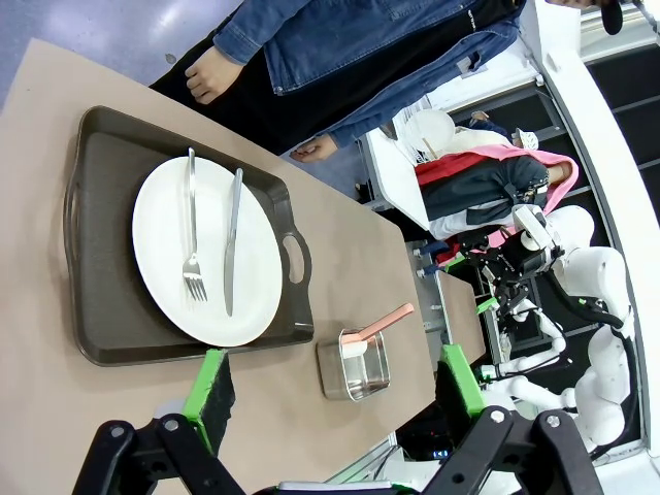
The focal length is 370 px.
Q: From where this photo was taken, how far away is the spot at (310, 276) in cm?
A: 63.4 cm
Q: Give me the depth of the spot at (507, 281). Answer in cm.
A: 56.7 cm
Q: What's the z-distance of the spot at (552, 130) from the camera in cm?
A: 363.7 cm
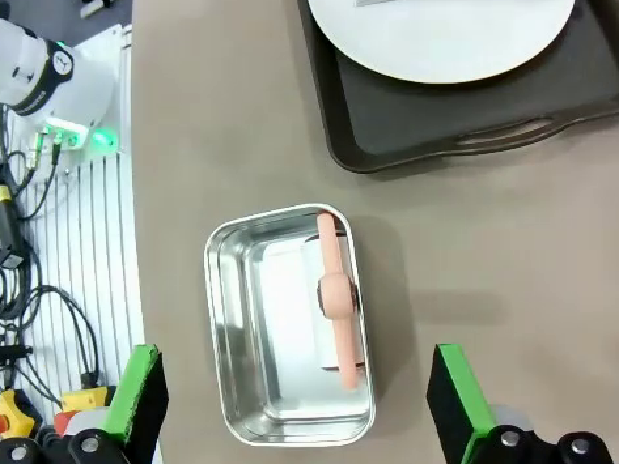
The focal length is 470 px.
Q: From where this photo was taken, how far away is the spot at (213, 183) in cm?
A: 40.7 cm
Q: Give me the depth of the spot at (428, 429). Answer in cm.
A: 35.4 cm
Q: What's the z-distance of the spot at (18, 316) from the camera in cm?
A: 65.3 cm
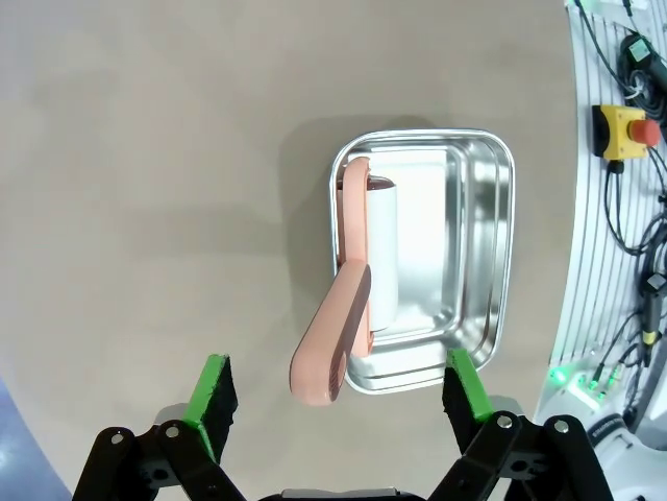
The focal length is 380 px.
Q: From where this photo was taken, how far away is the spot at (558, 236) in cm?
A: 31.8 cm
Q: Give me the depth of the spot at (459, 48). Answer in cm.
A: 25.2 cm
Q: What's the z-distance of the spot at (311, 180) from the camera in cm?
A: 26.6 cm
